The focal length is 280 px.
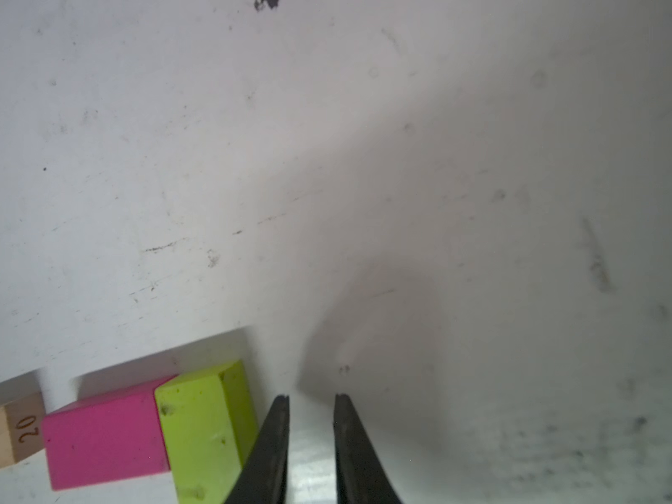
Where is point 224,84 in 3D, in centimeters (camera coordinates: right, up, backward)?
(-4.7, 6.5, -11.3)

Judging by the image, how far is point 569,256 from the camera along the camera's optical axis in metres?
0.093

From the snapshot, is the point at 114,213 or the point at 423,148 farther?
the point at 114,213

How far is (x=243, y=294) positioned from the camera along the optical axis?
110 mm

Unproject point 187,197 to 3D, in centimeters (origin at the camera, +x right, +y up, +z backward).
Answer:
(-6.3, 2.2, -11.4)

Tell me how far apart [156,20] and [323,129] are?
0.094m

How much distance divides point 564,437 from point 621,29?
11.5 cm

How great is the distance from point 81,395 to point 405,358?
14.6 cm

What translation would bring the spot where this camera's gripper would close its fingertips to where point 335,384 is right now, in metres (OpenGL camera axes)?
(0.008, 0.005, -0.009)

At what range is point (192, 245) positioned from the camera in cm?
11.4

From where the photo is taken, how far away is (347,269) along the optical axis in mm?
104

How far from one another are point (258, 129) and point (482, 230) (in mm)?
88

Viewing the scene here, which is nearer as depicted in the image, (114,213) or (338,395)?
(338,395)

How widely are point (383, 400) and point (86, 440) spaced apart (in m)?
0.118

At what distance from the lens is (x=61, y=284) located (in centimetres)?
12.5

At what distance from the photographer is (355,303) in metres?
0.103

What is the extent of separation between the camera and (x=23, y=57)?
0.132 metres

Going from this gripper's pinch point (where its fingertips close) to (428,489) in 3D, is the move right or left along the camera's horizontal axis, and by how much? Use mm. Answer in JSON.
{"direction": "right", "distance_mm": 39}

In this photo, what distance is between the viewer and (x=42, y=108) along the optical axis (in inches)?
5.08

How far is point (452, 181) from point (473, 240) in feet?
0.064

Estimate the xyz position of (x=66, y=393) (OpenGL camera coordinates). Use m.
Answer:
(-0.128, -0.063, -0.123)

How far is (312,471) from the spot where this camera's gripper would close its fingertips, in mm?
28

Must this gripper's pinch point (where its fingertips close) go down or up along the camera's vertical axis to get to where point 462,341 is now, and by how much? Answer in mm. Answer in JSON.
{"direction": "up", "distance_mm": 22}

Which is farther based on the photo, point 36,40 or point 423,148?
point 36,40

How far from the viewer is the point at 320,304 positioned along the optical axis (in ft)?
0.345
